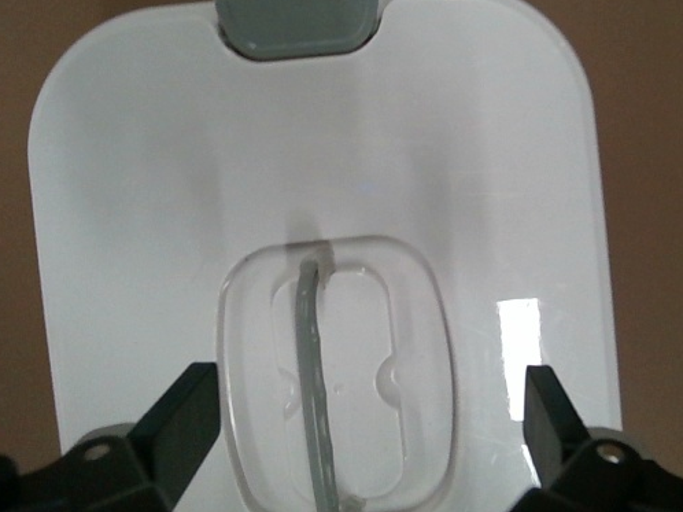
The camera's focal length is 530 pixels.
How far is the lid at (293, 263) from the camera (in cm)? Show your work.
Real span ~ 23.3 cm
Endpoints: (42, 287), (603, 234)
Span in pixels = sqrt((603 - 42)**2 + (287 - 234)**2) = 563 px
Distance = focal length * real span / span in pixels = 530 * 23.3 / 563 = 21.9 cm
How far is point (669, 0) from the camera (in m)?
0.382
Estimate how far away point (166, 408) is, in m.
0.124
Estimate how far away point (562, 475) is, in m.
0.098
